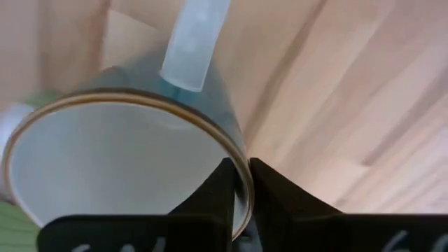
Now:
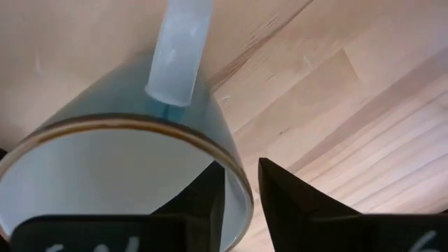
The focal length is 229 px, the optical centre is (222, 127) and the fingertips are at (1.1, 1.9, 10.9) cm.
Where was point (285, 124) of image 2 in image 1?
[373, 83]
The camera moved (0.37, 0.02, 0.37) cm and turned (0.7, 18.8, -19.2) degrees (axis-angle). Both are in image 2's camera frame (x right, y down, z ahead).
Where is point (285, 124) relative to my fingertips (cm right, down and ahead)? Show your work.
Match in image 1: (373, 83)
Lens distortion: small
With the camera's turn undone = (373, 83) rotated by (-0.7, -18.8, 19.2) degrees = (287, 125)
Disparity in x = 287 - 285 = 2 px, too small to triangulate
Depth by eye ≈ 21.9 cm
Right of the camera = (x - centre x) · depth / focal length = (285 - 222) · 21.9 / 229 = 6.0 cm
Down from the camera = (y - centre y) · depth / focal length = (124 - 127) · 21.9 / 229 = -0.3 cm
From the fingertips = (right, down, depth) - fingertips = (6.0, -0.3, 21.9) - (1.1, 1.9, 10.9) = (4.9, -2.2, 11.0) cm
Would the fingertips close on that exact spot? no
